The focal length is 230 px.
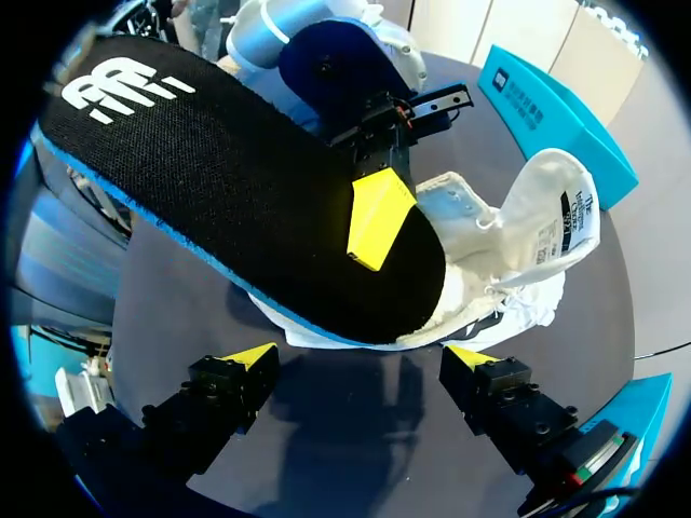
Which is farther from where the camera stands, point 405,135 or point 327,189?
point 405,135

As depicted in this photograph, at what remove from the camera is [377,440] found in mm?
158

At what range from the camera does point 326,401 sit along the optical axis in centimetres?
17.0

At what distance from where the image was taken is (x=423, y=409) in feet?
0.557

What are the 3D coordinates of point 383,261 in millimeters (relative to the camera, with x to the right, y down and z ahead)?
(10, -2, 102)

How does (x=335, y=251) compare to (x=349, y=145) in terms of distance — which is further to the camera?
(x=349, y=145)

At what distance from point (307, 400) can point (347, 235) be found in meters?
0.159

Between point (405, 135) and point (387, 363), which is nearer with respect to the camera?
point (405, 135)

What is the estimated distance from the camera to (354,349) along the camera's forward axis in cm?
18.7

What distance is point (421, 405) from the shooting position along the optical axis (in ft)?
0.562

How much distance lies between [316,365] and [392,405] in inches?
2.98

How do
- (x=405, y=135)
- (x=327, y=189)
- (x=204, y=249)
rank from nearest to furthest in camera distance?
(x=204, y=249)
(x=327, y=189)
(x=405, y=135)

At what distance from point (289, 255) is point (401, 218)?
0.051 meters

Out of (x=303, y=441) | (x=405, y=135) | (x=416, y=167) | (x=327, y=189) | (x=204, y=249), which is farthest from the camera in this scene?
(x=416, y=167)

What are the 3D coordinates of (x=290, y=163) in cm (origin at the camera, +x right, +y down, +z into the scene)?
(-2.3, -3.4, 6.8)

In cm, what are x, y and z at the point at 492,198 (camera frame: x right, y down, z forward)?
(17.4, -8.9, 25.4)

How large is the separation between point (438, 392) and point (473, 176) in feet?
0.871

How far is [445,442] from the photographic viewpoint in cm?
15.7

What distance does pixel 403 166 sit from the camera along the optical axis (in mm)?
96

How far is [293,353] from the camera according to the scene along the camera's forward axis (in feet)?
0.599

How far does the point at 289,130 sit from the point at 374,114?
6.2 cm

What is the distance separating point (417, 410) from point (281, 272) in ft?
0.596

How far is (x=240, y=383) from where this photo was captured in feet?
0.215
